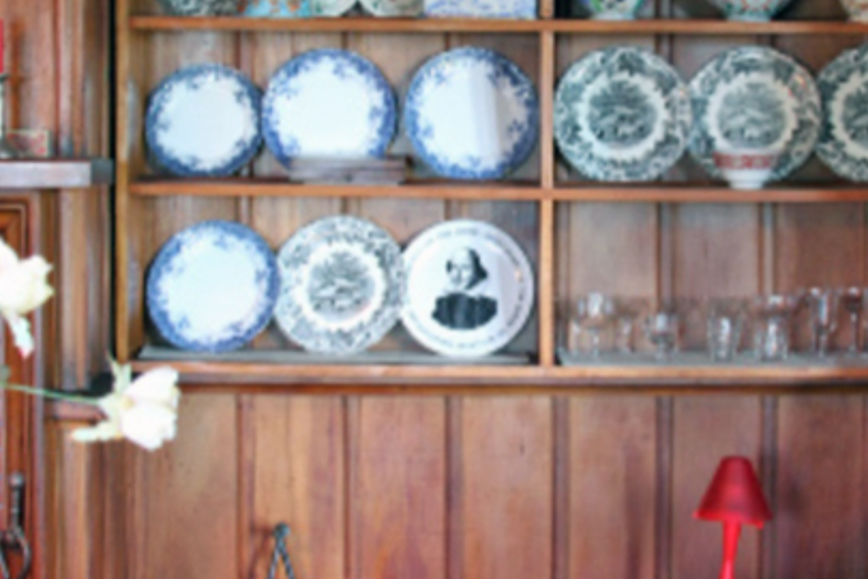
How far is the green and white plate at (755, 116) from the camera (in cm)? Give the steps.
Opposite edges: (755, 45), (755, 185)
True span ≈ 29.1 cm
Span in the image = 185 - 45 = 140 px
Focal length ≈ 1680 px
Depth = focal length * true span / span in the image = 1680 * 29.1 / 140 = 349.2 cm
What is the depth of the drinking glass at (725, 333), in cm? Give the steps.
Opposite edges: (727, 298), (726, 361)
True span ≈ 12.8 cm
Span in the image = sqrt((727 - 726)^2 + (361 - 298)^2) = 63 px
Depth = focal length * true span / span in the image = 1680 * 12.8 / 63 = 341.3 cm
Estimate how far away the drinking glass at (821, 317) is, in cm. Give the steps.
Opposite edges: (823, 286), (823, 355)
True span ≈ 14.2 cm
Span in the image = 355 - 286 = 69 px
Depth = focal length * true span / span in the image = 1680 * 14.2 / 69 = 345.7 cm
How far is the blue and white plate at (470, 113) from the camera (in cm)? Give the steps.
Opposite edges: (401, 113), (538, 113)
True span ≈ 28.4 cm
Span in the image = 538 - 401 = 137 px
Depth = focal length * true span / span in the image = 1680 * 28.4 / 137 = 348.3 cm
